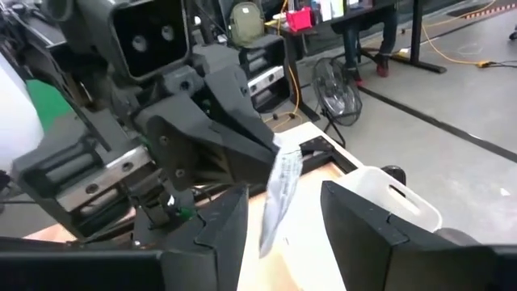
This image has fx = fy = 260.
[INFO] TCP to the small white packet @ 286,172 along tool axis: 8 mm
